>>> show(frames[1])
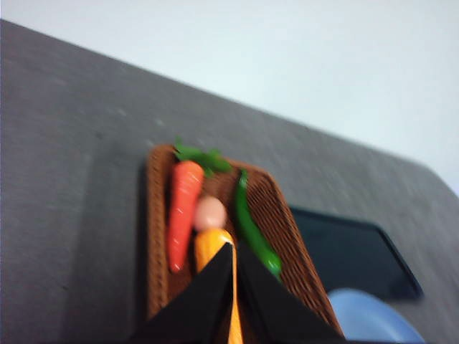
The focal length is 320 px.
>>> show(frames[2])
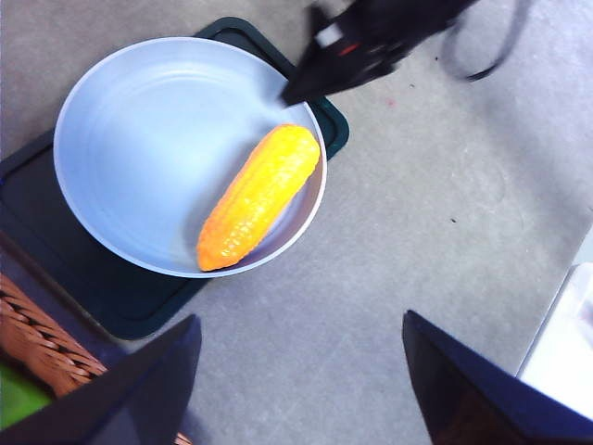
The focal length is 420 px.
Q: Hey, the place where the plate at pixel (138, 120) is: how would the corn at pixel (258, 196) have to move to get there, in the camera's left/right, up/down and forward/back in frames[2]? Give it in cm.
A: Left 10.2 centimeters, up 6.4 centimeters, forward 3.7 centimeters
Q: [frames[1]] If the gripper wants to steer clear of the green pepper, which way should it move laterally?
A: Left
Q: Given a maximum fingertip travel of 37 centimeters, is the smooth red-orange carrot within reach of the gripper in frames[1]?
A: Yes
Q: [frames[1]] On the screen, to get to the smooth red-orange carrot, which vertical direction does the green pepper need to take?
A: Up
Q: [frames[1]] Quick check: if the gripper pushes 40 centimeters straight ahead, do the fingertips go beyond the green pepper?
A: Yes
